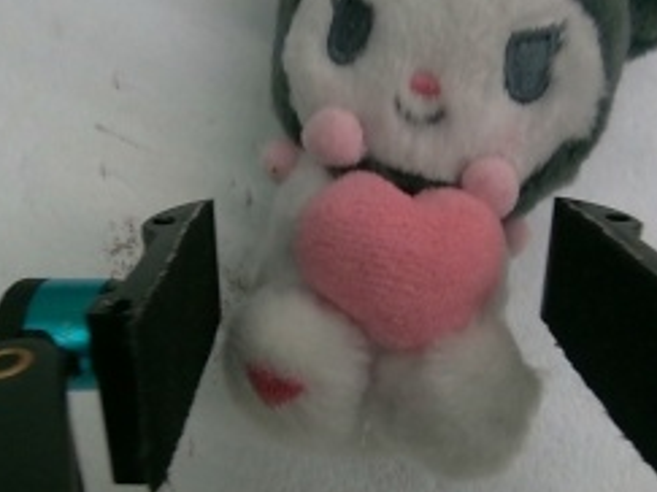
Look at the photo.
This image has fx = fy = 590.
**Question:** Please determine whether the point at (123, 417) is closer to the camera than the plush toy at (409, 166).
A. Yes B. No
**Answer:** A. Yes

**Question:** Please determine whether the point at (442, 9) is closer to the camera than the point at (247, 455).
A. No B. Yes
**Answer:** B. Yes

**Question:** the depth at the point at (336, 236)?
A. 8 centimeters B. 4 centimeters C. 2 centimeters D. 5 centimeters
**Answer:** A. 8 centimeters

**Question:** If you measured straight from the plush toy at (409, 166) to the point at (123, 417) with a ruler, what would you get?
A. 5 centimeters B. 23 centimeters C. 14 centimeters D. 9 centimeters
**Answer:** A. 5 centimeters

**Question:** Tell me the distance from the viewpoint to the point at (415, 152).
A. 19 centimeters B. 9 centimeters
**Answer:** B. 9 centimeters

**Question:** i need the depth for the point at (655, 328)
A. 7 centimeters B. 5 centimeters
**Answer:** A. 7 centimeters

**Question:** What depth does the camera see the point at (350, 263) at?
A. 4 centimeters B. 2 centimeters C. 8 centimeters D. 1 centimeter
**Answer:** C. 8 centimeters

